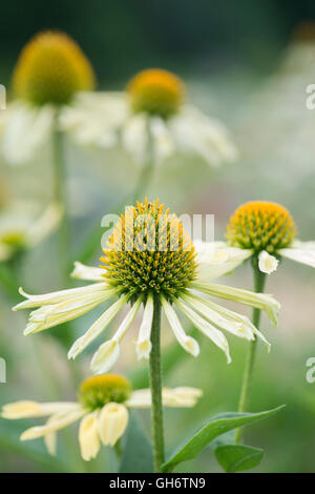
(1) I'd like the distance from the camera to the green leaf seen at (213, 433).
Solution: 27.7 centimeters
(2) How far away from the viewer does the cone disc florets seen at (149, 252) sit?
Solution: 30.1 centimeters
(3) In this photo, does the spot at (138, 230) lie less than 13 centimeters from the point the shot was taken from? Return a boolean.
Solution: false
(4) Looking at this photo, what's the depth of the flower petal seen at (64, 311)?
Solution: 29.3 centimeters
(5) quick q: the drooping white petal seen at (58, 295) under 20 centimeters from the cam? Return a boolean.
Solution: false
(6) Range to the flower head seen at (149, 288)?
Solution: 29.8 centimeters
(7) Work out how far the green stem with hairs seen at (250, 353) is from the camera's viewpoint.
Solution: 30.8 centimeters
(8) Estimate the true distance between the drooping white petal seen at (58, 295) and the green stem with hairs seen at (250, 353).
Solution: 7.1 centimeters
